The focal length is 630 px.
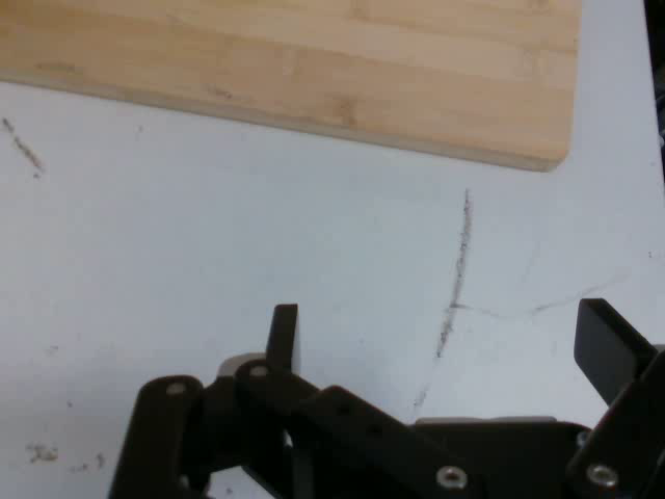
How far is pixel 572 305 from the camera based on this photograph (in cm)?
35.6

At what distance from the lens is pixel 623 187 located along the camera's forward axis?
37.8 centimetres

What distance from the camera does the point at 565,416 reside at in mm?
341

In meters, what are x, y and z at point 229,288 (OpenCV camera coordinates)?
(-0.058, 0.022, 0.348)

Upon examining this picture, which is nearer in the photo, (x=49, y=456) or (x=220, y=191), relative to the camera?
(x=49, y=456)

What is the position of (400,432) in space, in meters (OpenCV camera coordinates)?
(0.011, 0.031, 0.106)

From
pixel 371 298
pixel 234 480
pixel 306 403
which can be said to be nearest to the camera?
pixel 306 403

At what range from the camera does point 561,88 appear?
38.2 cm

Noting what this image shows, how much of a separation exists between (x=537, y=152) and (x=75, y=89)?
0.274m

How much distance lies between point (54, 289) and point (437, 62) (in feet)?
0.841

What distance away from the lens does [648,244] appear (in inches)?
14.55

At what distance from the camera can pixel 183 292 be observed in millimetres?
346

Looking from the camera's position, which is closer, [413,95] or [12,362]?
[12,362]

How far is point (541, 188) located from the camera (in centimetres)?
37.5

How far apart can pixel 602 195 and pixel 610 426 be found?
29.8cm

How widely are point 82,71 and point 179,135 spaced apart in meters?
0.067

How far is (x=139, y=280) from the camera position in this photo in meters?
0.347

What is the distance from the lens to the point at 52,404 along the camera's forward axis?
327mm

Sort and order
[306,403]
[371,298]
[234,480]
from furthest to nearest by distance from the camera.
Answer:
1. [371,298]
2. [234,480]
3. [306,403]

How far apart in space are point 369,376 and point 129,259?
5.79 inches

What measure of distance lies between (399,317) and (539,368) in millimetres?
81

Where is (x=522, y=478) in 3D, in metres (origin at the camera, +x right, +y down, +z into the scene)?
(0.031, 0.037, 0.103)
